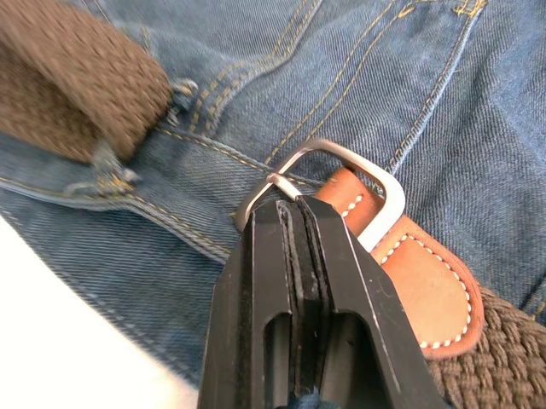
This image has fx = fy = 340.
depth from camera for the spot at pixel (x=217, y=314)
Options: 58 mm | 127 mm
58 mm
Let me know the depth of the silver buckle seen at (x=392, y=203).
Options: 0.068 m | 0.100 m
0.100 m
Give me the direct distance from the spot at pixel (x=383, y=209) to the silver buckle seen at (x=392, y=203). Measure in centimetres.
0.3 cm
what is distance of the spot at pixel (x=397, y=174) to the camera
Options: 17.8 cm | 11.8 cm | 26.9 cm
11.8 cm
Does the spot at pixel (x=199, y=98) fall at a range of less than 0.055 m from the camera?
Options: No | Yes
No
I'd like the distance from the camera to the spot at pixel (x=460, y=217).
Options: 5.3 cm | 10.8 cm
10.8 cm
